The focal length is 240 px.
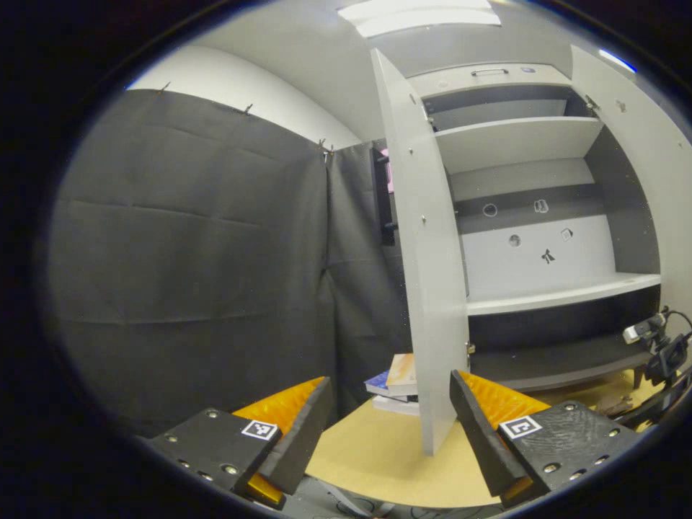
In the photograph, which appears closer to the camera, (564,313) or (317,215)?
(564,313)

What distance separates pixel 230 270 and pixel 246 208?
332 millimetres

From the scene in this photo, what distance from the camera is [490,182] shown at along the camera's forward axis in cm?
59.5

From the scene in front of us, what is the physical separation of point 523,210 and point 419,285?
58.9cm

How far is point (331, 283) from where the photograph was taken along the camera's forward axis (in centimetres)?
119.7

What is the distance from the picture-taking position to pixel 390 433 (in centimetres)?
50.8

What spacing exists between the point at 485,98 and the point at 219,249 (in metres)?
1.12

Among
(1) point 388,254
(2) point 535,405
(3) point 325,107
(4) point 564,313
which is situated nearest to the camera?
(2) point 535,405

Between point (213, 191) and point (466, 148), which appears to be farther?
point (213, 191)

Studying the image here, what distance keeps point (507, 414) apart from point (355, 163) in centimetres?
138.1

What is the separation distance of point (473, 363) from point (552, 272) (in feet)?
1.23

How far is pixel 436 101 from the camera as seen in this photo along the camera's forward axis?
494 mm

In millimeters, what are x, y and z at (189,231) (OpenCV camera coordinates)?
(-630, -125, 756)

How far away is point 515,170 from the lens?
536 millimetres

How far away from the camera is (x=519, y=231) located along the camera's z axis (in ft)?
1.75

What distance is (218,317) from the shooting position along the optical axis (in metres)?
0.79

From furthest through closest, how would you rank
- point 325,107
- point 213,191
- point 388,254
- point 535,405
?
point 325,107
point 388,254
point 213,191
point 535,405

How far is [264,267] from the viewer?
1.01 meters

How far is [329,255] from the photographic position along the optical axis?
3.990ft

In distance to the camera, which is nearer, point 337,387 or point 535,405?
point 535,405

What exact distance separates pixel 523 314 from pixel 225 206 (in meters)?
1.19

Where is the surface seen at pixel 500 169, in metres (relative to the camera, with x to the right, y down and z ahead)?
(0.487, -0.340, 0.571)

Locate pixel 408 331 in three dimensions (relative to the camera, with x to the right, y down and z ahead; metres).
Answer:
(0.284, 0.390, 1.006)
